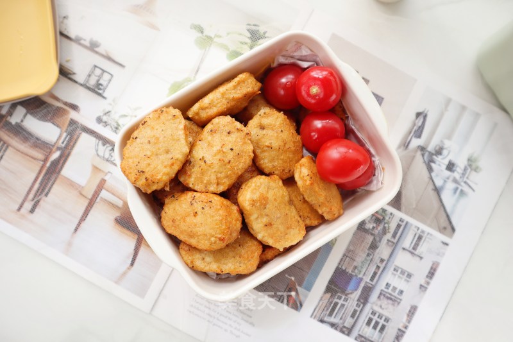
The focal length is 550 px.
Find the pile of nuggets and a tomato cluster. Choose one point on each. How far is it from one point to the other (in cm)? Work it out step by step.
Pile of nuggets: pixel (230, 178), depth ≈ 36.4 cm
Tomato cluster: pixel (320, 122), depth ≈ 37.7 cm
Gap in the image plane ≈ 7.2 cm
Depth gap = 37.7 − 36.4 = 1.3 cm
Distance = √(gap in the image plane² + depth gap²) = √(7.2² + 1.3²) = 7.3 cm
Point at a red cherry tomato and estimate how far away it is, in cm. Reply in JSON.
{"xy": [341, 160], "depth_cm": 36.0}
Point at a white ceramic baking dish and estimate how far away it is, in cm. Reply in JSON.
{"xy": [315, 235], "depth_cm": 38.5}
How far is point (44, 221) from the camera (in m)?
0.43
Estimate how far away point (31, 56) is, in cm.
43.6
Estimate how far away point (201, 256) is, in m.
0.37
